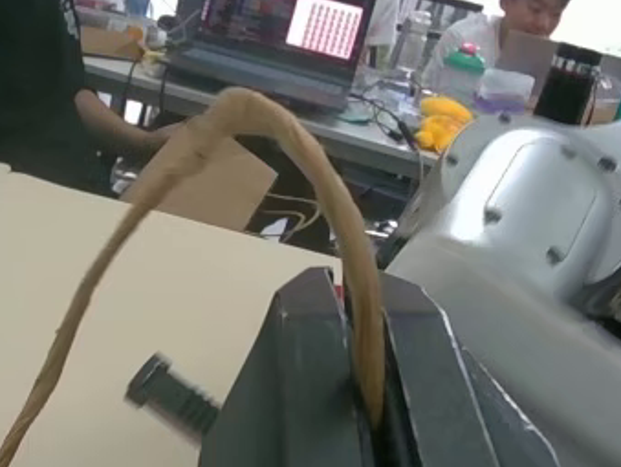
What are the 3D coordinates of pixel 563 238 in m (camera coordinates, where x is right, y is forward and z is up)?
(0.071, 0.210, -0.002)

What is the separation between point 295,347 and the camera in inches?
2.76

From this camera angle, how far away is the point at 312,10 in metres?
1.251

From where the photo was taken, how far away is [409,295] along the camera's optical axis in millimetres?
79

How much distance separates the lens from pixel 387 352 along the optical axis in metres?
0.071

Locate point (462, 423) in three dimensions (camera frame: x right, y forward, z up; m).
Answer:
(0.013, 0.064, -0.017)

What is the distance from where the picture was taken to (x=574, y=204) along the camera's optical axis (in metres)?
0.218

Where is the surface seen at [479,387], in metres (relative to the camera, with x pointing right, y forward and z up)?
(0.016, 0.069, -0.014)

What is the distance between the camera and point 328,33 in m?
1.263

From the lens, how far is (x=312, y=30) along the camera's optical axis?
126.1cm

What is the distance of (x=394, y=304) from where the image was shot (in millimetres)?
77

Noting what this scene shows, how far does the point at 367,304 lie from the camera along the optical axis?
0.232 feet
